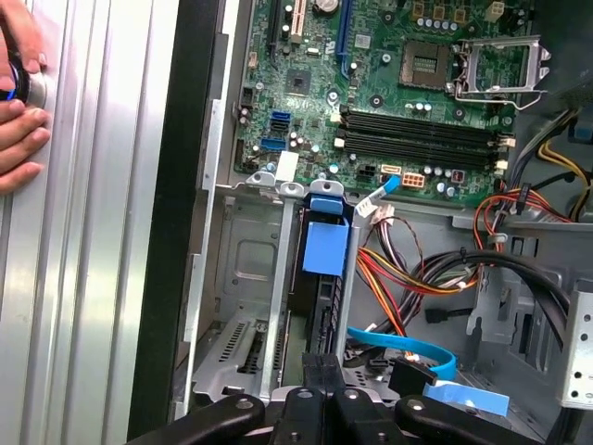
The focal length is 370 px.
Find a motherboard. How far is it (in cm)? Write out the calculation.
Pixel: (353, 82)
Edge pixels: (245, 75), (515, 105)
Size in pixels = sqrt((515 - 245)^2 + (105 - 75)^2) = 272 px
Actual size ≈ 24.5 cm
Depth = focal length * actual size / size in pixels = 370 * 24.5 / 272 = 33.3 cm
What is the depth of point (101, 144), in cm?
34.8
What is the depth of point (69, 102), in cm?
34.6
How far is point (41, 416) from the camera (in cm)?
35.6
